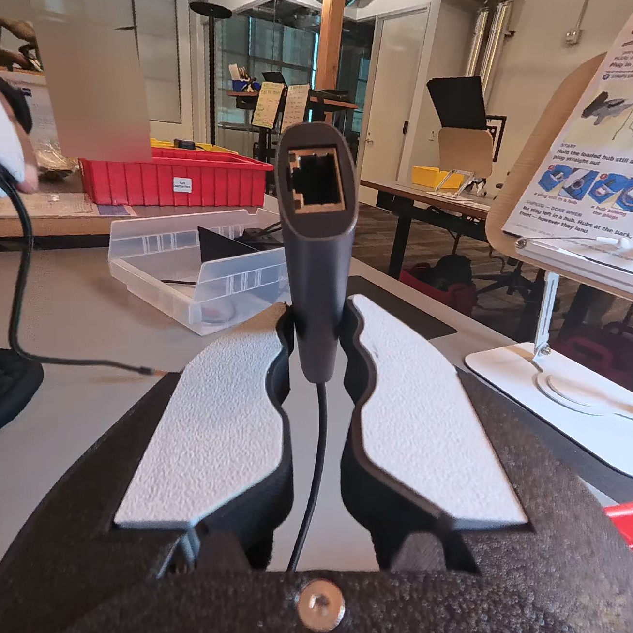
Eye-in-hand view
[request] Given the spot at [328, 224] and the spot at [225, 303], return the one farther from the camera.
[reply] The spot at [225, 303].
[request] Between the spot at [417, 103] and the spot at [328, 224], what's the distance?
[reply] 5.731 m.
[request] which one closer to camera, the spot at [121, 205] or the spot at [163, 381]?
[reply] The spot at [163, 381].
